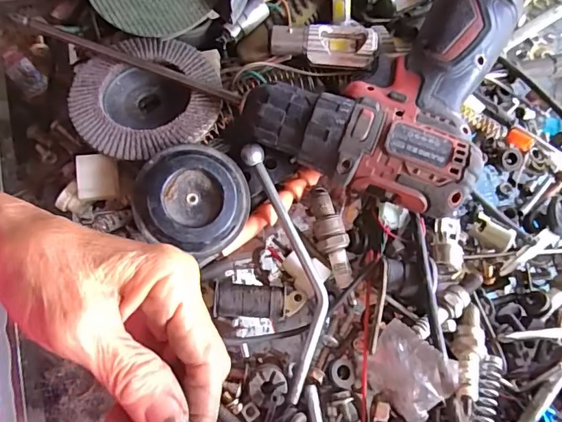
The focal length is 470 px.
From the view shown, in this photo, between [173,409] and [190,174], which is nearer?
[173,409]

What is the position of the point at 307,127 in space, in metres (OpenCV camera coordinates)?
(0.015, -0.049, 0.273)

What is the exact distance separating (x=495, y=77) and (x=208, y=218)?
257mm

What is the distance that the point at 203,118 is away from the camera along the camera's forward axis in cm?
29.5

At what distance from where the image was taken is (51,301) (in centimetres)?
18.1

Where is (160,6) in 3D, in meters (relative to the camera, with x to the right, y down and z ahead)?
(-0.071, -0.121, 0.272)

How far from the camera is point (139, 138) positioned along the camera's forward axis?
28.7 centimetres

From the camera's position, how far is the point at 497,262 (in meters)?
0.314

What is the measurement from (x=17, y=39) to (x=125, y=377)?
31.2cm

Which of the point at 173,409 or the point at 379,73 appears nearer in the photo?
the point at 173,409

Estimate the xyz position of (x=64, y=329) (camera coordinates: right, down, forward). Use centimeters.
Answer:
(-8.3, 4.6, 17.8)

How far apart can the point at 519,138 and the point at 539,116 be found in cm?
3.4

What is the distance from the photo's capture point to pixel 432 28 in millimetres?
307

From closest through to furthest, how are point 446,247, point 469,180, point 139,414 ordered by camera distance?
point 139,414
point 469,180
point 446,247

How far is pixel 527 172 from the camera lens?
34.6cm

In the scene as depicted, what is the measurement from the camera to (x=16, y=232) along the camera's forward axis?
196mm

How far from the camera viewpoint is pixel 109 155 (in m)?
0.286

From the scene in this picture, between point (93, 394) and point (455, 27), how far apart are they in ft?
1.028

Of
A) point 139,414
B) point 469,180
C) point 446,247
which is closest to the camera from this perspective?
point 139,414

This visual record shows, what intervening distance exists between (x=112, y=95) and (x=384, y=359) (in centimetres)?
24.4

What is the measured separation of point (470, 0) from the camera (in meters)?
0.297

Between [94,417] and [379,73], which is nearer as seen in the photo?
[94,417]

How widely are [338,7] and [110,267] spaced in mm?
249
